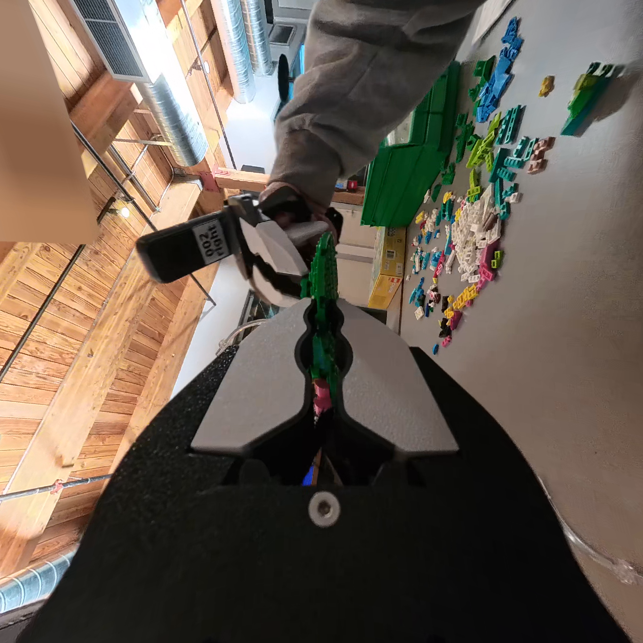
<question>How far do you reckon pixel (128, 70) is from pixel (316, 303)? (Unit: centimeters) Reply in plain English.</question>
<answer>As the crow flies, pixel (128, 70) to pixel (316, 303) is 309.0 centimeters.</answer>
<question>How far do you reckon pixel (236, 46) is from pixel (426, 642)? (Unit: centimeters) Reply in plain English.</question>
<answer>As the crow flies, pixel (236, 46) to pixel (426, 642) is 554.6 centimeters.</answer>
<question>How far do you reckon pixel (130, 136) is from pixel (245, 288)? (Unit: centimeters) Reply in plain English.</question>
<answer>As the crow flies, pixel (130, 136) to pixel (245, 288) is 234.1 centimeters.</answer>
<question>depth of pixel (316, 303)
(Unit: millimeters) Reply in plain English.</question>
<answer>The z-distance from the camera to pixel (316, 303) is 117 millimeters.</answer>
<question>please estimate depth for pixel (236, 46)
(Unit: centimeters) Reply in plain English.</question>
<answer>In camera coordinates, pixel (236, 46) has a depth of 378.9 centimeters.</answer>
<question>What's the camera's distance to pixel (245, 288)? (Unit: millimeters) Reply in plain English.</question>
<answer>Pixel (245, 288) lies at roughly 4583 millimeters from the camera.</answer>
